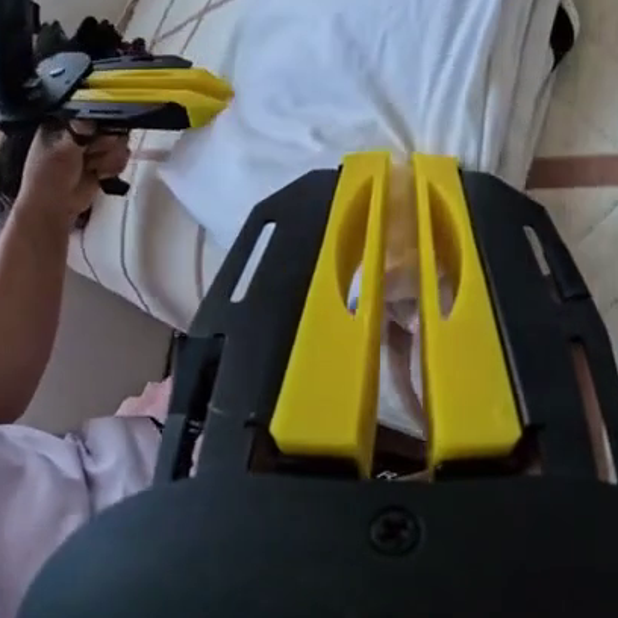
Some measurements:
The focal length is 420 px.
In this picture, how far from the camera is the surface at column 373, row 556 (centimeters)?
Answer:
5.0
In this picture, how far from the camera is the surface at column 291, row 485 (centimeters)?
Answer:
5.7
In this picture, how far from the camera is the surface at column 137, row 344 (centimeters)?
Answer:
118.9
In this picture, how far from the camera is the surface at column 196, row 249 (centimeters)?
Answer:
32.2
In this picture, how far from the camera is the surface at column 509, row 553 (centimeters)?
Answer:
4.6
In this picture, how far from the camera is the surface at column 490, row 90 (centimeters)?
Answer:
11.9
